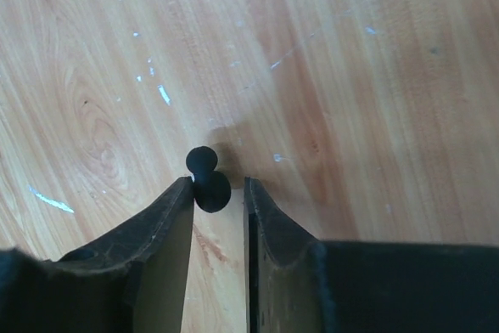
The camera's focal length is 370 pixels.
From where this photo was taken, how far away is the small black earbud at [210, 183]? (in cm) Use a full sentence.
The small black earbud at [210, 183] lies at roughly 14.8 cm from the camera.
